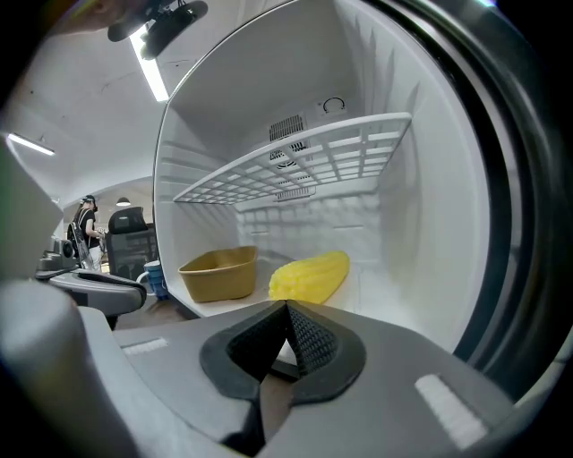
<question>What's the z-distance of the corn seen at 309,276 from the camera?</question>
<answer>~12.6 cm</answer>
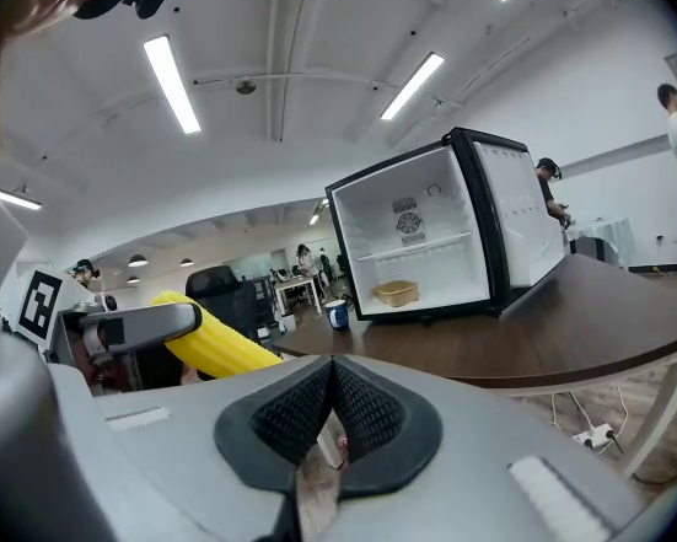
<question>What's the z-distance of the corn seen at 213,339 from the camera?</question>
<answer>~13.9 cm</answer>
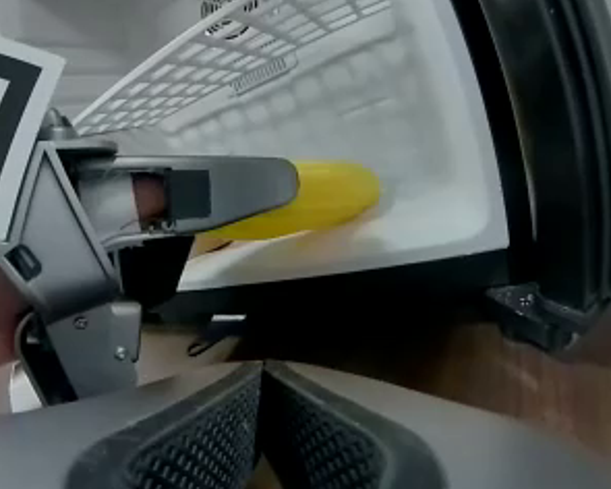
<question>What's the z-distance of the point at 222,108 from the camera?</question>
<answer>~38.5 cm</answer>
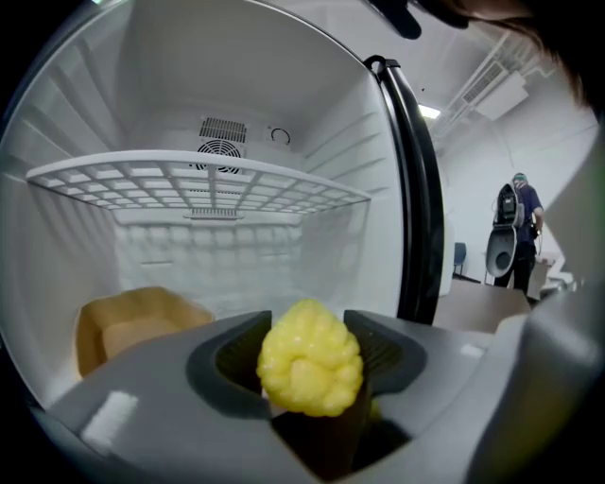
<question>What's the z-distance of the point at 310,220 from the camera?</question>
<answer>~28.9 cm</answer>
